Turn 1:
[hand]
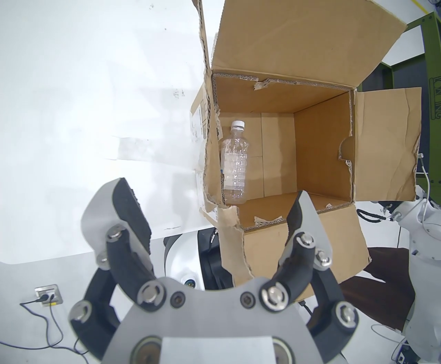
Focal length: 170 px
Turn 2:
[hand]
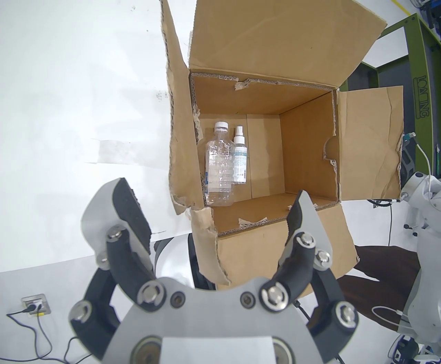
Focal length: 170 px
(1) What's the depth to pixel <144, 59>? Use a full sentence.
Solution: Judging by eye, pixel <144, 59> is 33.2 cm from the camera.
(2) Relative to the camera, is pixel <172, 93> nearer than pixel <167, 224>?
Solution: yes
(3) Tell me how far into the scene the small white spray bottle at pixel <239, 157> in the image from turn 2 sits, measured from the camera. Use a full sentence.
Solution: The camera sees the small white spray bottle at pixel <239, 157> in the image from turn 2 at a depth of 37.4 cm.
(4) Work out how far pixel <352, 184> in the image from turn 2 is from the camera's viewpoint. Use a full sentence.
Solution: Pixel <352, 184> in the image from turn 2 is at a depth of 33.8 cm.
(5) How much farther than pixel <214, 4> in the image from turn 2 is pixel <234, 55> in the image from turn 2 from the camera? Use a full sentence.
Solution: Along the viewing axis, pixel <234, 55> in the image from turn 2 lies beyond pixel <214, 4> in the image from turn 2 by 5.5 cm.
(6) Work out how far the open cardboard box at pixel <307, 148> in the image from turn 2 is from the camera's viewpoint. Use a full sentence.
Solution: Relative to the camera, the open cardboard box at pixel <307, 148> in the image from turn 2 sits at a depth of 39.4 cm.
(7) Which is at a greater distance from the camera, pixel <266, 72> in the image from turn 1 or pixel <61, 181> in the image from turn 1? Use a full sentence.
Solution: Measured from the camera, the farther of pixel <266, 72> in the image from turn 1 and pixel <61, 181> in the image from turn 1 is pixel <61, 181> in the image from turn 1.
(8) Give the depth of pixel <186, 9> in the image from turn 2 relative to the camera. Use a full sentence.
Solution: Along the camera's viewing axis, pixel <186, 9> in the image from turn 2 is 35.2 cm out.
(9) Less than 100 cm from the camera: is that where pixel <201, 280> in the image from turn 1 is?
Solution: yes
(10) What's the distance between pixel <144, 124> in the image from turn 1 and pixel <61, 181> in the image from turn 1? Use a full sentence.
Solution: The direct distance between pixel <144, 124> in the image from turn 1 and pixel <61, 181> in the image from turn 1 works out to 19.4 cm.
